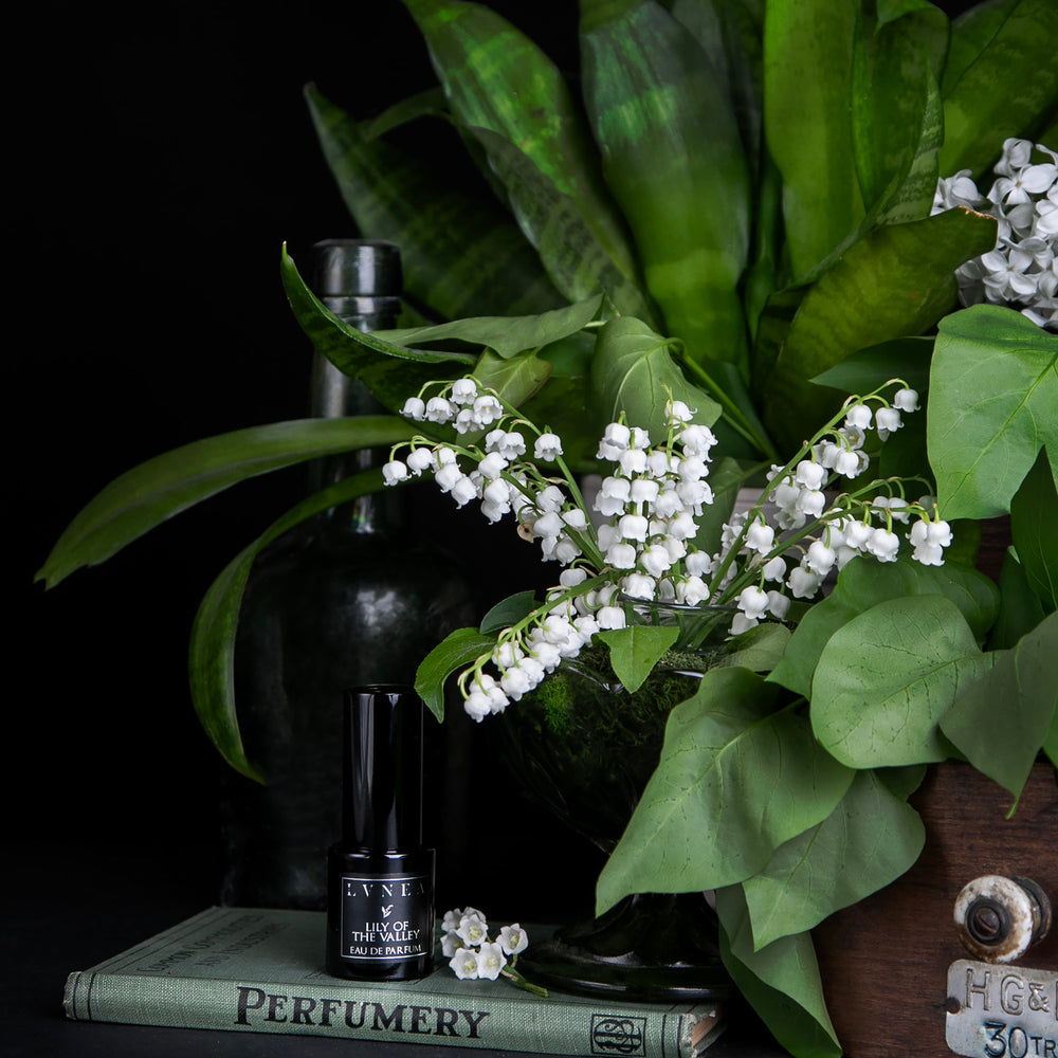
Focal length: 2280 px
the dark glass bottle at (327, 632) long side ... 9 inches
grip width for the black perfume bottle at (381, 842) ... 1 inch
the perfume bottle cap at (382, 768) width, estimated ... 1 inch
